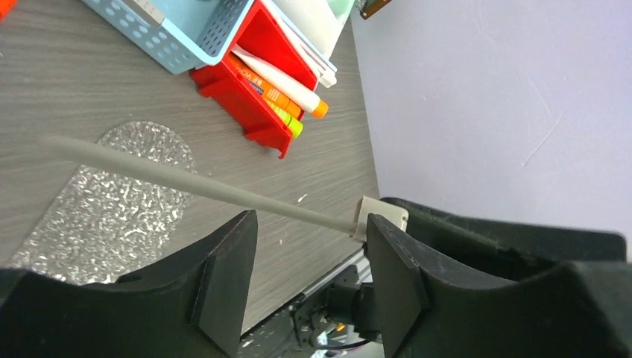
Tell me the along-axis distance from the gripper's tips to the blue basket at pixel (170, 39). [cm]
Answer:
approximately 24.1 centimeters
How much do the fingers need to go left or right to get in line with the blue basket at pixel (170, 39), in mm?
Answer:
left: 146 millimeters
